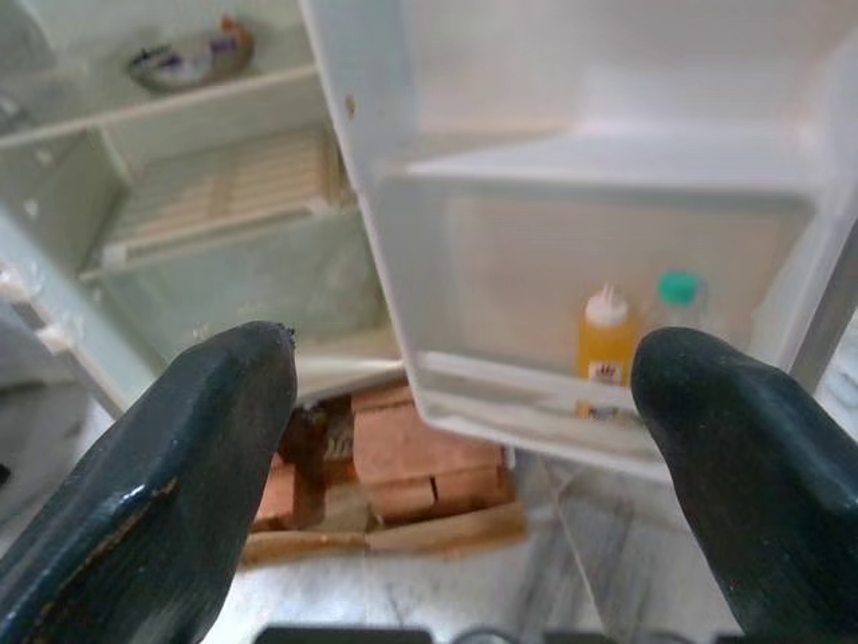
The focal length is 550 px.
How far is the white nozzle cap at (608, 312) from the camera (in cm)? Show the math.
True span: about 3.8 cm
Endpoints: (593, 295), (618, 324)
Apparent span = sqrt((618 - 593)^2 + (324 - 295)^2) = 38 px
Distance from the camera = focal length * true span / apparent span = 550 * 3.8 / 38 = 55.0 cm
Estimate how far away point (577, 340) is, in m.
0.589
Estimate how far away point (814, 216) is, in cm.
37.5
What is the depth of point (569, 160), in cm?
42.4
